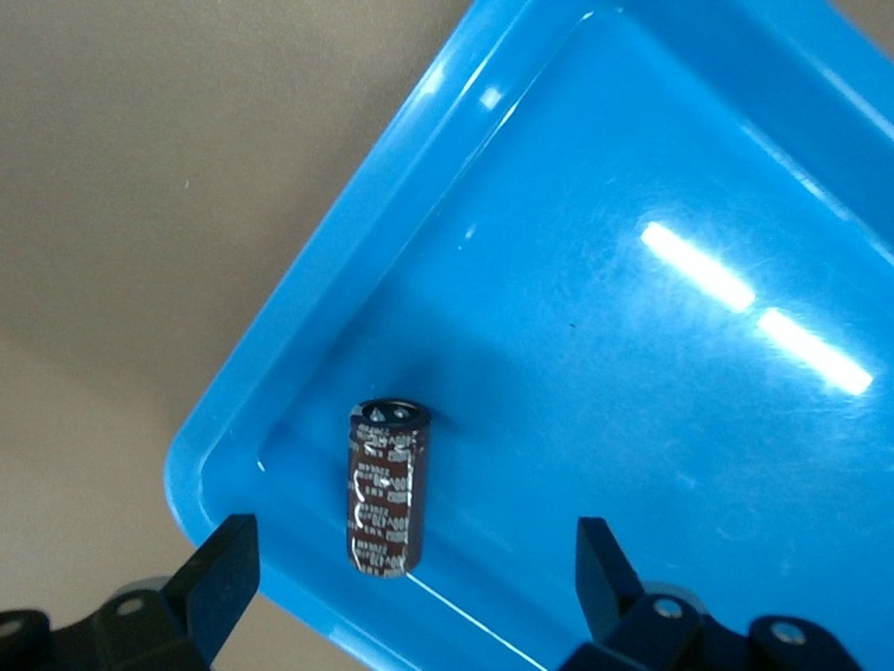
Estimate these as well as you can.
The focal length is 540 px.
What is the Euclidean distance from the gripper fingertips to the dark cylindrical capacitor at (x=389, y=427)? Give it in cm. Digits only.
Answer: 4.2
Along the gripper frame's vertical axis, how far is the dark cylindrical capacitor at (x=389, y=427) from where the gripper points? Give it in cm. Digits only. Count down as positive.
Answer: -3.1
